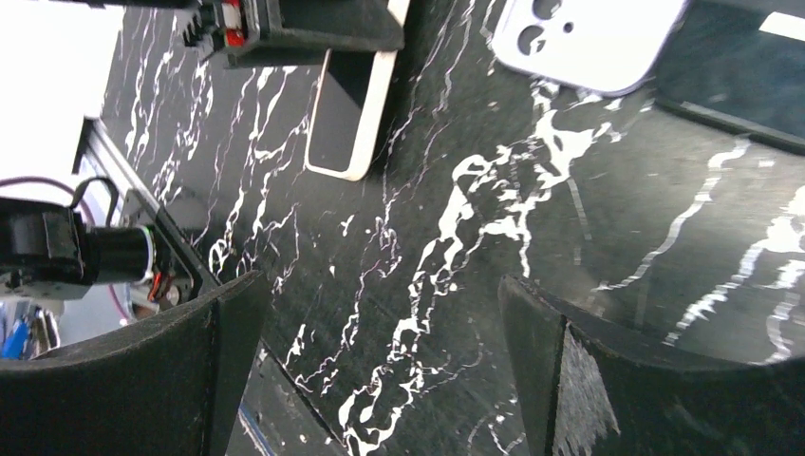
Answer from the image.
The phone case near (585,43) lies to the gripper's right.
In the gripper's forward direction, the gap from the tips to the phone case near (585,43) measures 4.2 in.
